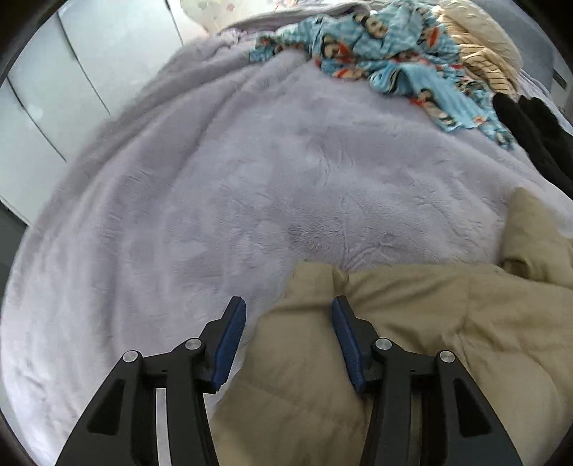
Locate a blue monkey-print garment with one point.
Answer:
[394, 61]

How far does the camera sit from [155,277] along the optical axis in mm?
147

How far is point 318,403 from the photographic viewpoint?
0.245 feet

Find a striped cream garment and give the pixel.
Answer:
(484, 65)

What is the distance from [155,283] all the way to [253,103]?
24.3 centimetres

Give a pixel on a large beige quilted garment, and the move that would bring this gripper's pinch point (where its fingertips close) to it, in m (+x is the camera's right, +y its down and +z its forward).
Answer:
[412,323], offset (0.067, 0.007, -0.031)

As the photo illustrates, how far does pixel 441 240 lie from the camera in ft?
0.428

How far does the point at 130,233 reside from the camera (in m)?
0.160

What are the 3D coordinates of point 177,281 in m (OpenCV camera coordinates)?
(-0.079, 0.026, 0.144)

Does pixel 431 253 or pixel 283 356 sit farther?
pixel 431 253

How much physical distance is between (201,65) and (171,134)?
0.251 meters

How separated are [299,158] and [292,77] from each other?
0.200 metres

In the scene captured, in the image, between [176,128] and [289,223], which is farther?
[176,128]

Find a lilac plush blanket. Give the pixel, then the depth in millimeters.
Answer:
[233,179], 186 millimeters

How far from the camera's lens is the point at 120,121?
23.9 centimetres

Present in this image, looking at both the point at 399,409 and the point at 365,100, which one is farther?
the point at 365,100

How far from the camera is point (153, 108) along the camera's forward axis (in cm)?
26.3

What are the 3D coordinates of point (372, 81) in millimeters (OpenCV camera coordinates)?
(104, -198, 200)

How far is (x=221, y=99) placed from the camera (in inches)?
9.63

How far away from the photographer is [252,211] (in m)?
0.168
